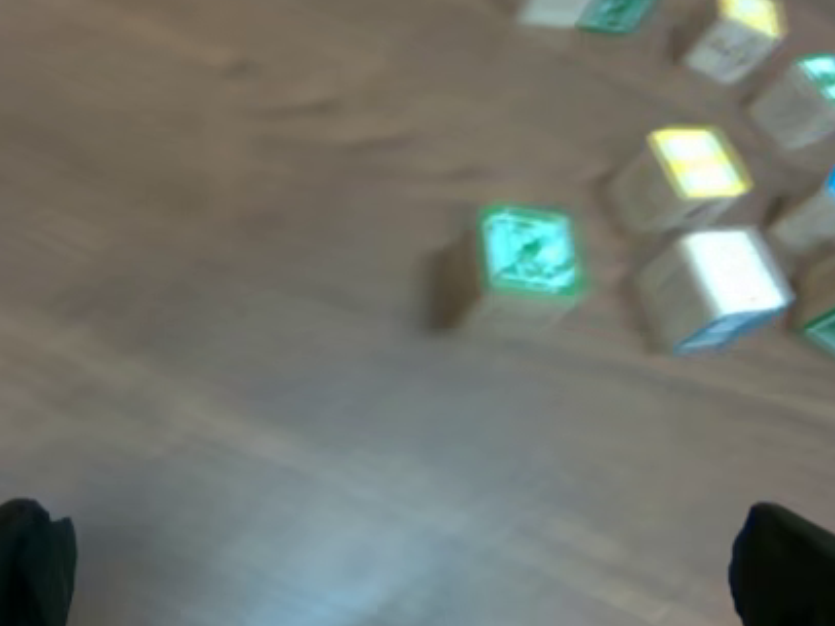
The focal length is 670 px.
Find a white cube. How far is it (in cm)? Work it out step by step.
Position in the image: (731, 35)
Edges: (702, 7), (765, 60)
Span in the image = sqrt((765 - 702)**2 + (60 - 7)**2) = 82 px
Real span ~ 3.8 cm
Distance = focal length * real span / span in the image = 670 * 3.8 / 82 = 31.0 cm
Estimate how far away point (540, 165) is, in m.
0.256
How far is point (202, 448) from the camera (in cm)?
17.0
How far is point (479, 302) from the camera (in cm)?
19.1
